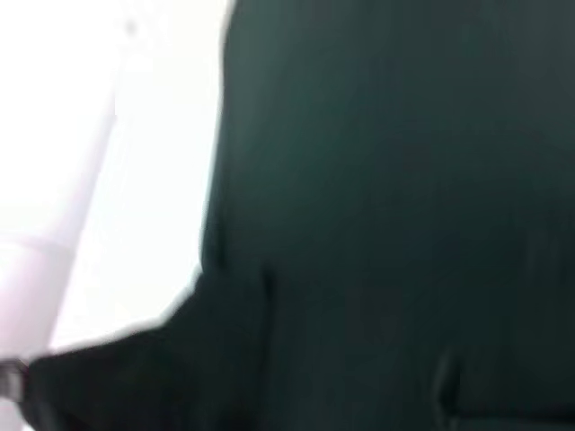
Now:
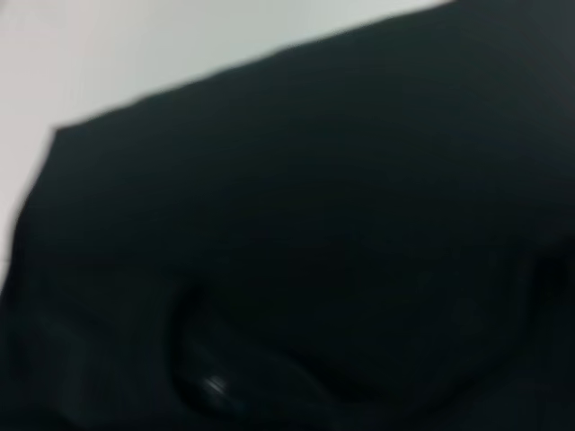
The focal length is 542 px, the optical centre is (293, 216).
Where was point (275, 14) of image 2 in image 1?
out of view
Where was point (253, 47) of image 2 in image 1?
out of view
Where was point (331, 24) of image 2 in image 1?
out of view
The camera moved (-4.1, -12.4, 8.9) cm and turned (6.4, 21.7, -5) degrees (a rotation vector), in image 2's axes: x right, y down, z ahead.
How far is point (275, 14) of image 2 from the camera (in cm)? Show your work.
Same point in image 1: out of view, so can't triangulate
Estimated depth ≈ 55.4 cm
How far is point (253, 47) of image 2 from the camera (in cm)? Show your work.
Same point in image 1: out of view, so can't triangulate
Estimated depth ≈ 54.1 cm
